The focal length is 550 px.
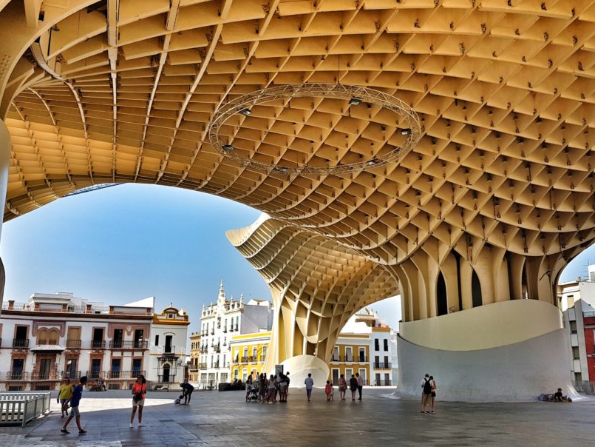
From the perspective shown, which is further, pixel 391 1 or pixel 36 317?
pixel 36 317

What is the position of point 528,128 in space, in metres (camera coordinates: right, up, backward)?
(10.18, 4.19, -24.17)

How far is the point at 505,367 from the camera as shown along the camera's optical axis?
102 feet

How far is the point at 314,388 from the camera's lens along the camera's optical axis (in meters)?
54.9

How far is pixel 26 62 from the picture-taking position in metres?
14.8

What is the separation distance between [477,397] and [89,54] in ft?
86.2

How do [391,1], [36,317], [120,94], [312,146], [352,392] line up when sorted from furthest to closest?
[36,317] > [352,392] > [312,146] > [120,94] > [391,1]

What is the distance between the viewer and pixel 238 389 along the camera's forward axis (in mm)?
48448

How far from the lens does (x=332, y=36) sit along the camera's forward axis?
60.1 ft

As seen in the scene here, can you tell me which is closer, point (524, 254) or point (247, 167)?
point (247, 167)

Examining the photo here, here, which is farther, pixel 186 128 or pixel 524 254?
pixel 524 254

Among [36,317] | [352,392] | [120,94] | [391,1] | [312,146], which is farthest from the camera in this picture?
[36,317]

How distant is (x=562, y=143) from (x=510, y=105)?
4.24 metres

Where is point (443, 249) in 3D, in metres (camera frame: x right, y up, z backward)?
(9.01, -1.57, -33.69)

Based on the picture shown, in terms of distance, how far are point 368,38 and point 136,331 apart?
48291 millimetres

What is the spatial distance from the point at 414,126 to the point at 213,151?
9.98 m

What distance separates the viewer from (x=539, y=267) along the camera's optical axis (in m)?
34.0

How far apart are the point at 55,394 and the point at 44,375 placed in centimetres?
1478

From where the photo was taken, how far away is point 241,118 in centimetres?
2352

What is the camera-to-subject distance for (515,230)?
105 ft

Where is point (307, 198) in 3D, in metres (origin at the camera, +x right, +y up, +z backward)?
(0.58, 1.46, -32.80)

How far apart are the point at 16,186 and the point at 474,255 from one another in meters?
26.4

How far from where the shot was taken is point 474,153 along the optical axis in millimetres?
27063
